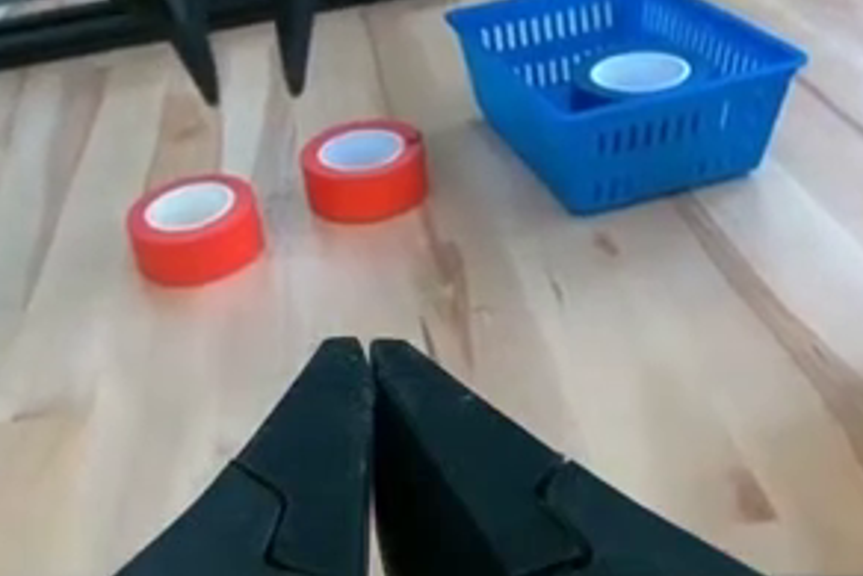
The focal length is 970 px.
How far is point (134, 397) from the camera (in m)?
0.378
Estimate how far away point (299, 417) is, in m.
0.084
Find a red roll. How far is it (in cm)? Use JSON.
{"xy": [367, 169], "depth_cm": 45.1}
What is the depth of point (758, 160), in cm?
42.6
